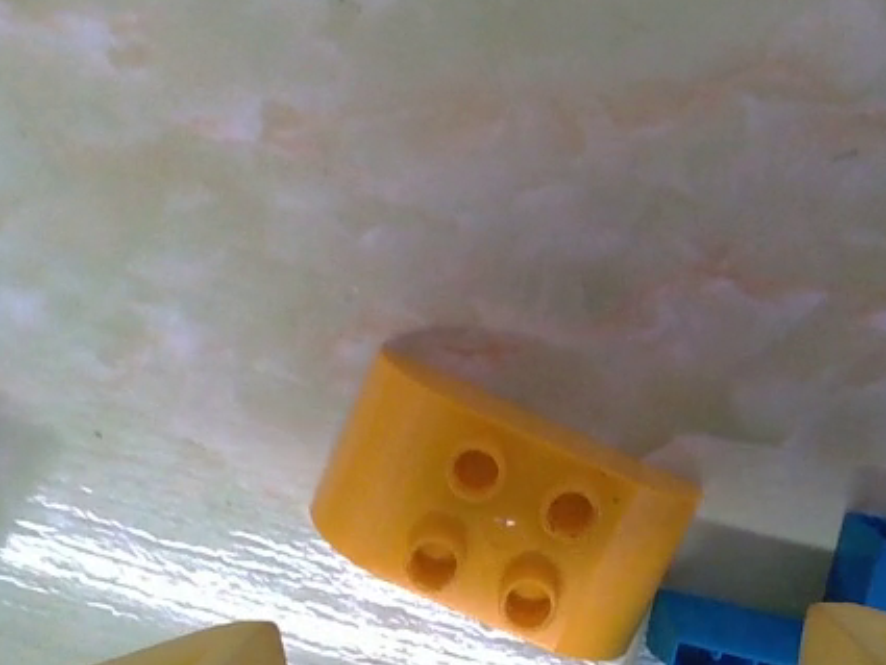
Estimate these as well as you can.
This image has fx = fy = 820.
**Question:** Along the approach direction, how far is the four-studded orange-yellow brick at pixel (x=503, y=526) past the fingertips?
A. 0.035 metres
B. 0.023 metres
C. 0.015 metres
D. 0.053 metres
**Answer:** A

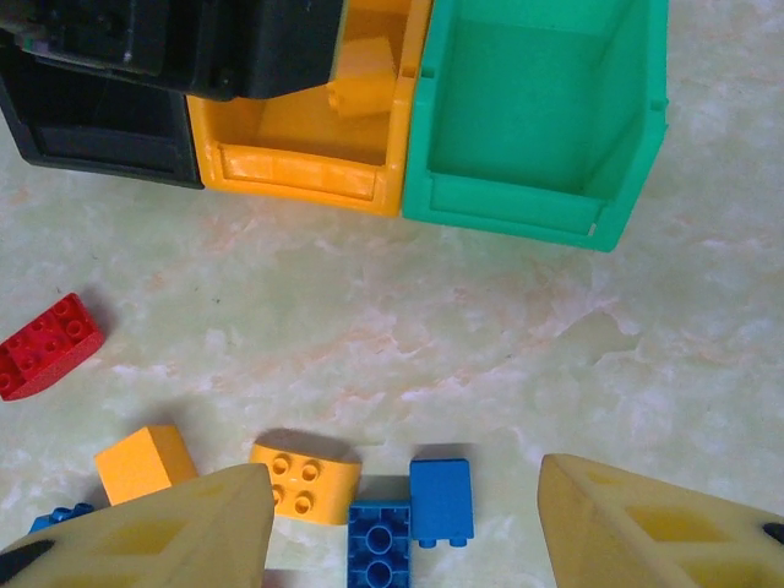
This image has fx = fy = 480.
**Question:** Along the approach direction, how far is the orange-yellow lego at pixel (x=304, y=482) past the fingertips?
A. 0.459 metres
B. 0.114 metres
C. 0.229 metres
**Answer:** B

